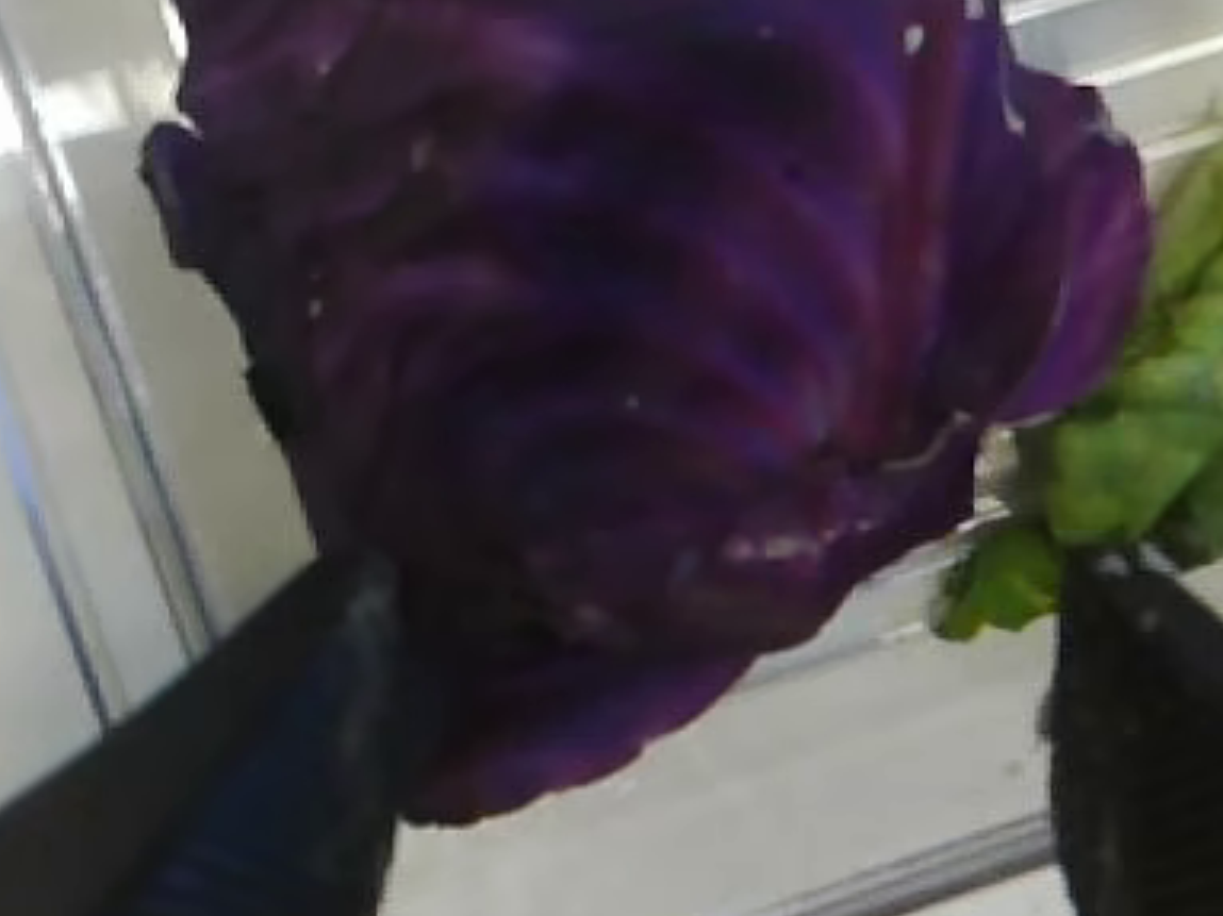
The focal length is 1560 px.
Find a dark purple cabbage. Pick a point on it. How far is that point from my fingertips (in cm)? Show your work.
Where the fingertips would meet: pixel (731, 664), depth ~ 12.1 cm
Dark purple cabbage: pixel (627, 193), depth ~ 16.3 cm
Forward = object depth - fingertip depth = 16.3 - 12.1 = 4.2 cm
Right of the fingertips ~ -1.1 cm
Down from the fingertips ~ -3.9 cm
Distance = sqrt(forward**2 + right**2 + down**2) = sqrt(4.2**2 + (-1.1)**2 + (-3.9)**2) = 5.8 cm
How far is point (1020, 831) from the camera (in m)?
0.217
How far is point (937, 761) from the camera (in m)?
0.214
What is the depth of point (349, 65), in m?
0.162
